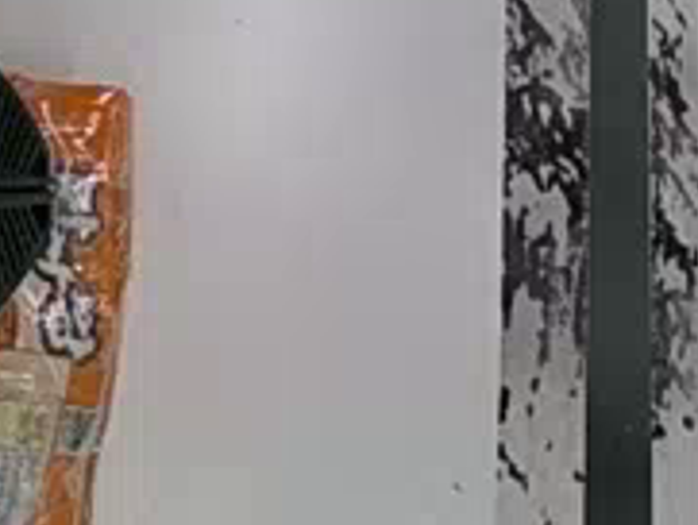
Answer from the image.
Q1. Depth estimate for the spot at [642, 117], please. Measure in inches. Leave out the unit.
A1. 92.2

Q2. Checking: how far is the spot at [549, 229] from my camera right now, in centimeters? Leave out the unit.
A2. 194.3

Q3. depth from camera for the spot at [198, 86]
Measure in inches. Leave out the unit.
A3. 13.1

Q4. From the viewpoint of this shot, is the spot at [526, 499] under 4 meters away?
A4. yes

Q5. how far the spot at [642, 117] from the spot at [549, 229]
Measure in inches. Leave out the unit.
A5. 24.8

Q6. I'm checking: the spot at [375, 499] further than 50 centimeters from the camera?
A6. no

